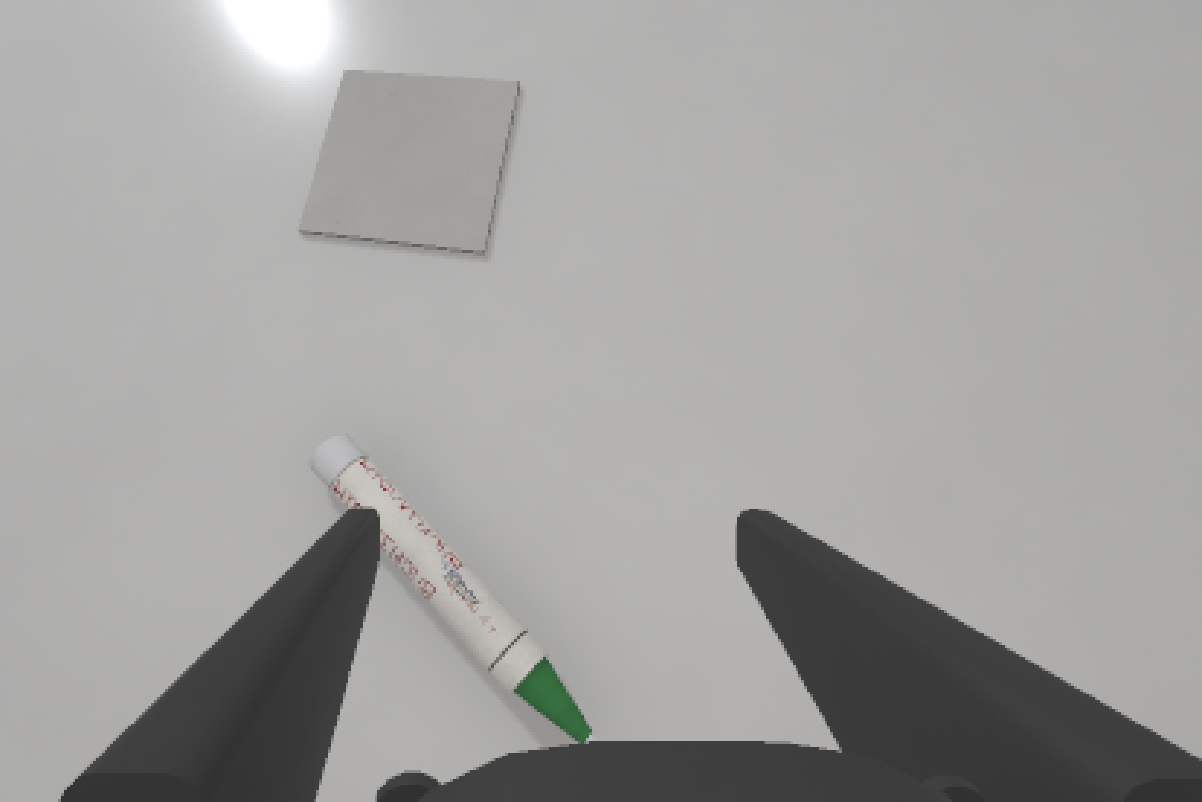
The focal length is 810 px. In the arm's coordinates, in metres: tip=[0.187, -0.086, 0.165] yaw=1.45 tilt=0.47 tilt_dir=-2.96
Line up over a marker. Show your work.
Marker: at (451, 585)
Spot straight below the gripper: (585, 567)
Offset right in the image ≈ -0.042 m
Offset up in the image ≈ -0.006 m
Image right, in the arm's axes = (cos(yaw), sin(yaw)) = (cos(1.45), sin(1.45)) = (0.121, 0.993)
Image up, in the arm's axes = (-sin(yaw), cos(yaw)) = (-0.993, 0.121)
Move = offset right × image right + offset up × image up = -0.042 × (0.121, 0.993) + (-0.006) × (-0.993, 0.121) = (0.001, -0.042) m
Target = tip + move = (0.187, -0.086) + (0.001, -0.042) = (0.188, -0.128) m
Distance to move = √(0.001² + (-0.042)²) = 0.042 m
Lined up before moving (within 0.02 m)? 0.042 ≥ 0.02, so no
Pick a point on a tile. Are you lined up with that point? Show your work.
Tile: at (410, 161)
Spot straight below the gripper: (585, 567)
Offset right in the image ≈ -0.065 m
Offset up in the image ≈ 0.154 m
Image right, in the arm's axes = (cos(yaw), sin(yaw)) = (cos(1.45), sin(1.45)) = (0.121, 0.993)
Image up, in the arm's axes = (-sin(yaw), cos(yaw)) = (-0.993, 0.121)
Move = offset right × image right + offset up × image up = -0.065 × (0.121, 0.993) + 0.154 × (-0.993, 0.121) = (-0.161, -0.046) m
Target = tip + move = (0.187, -0.086) + (-0.161, -0.046) = (0.026, -0.132) m
Distance to move = √((-0.161)² + (-0.046)²) = 0.167 m
Lined up (within 0.02 m)? 0.167 ≥ 0.02, so no
